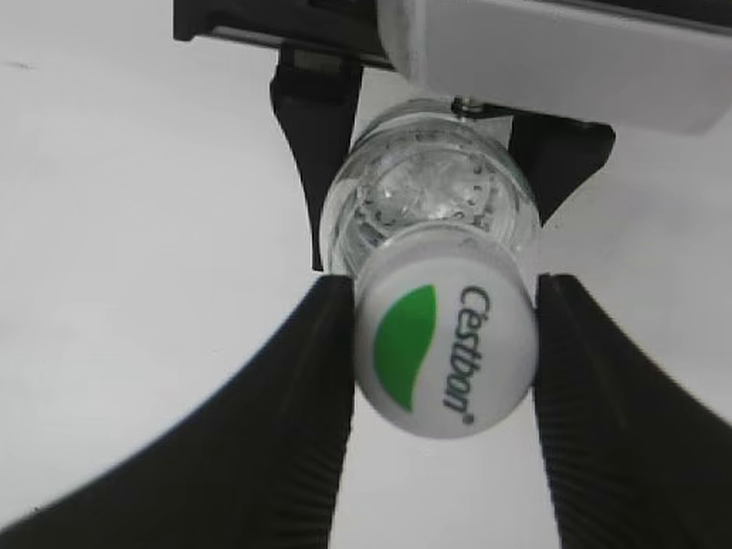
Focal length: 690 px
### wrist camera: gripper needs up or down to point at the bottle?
Up

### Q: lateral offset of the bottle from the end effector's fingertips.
Left 0.3 centimetres

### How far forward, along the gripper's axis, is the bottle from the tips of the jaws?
0.6 centimetres

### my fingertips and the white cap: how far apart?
1.2 centimetres

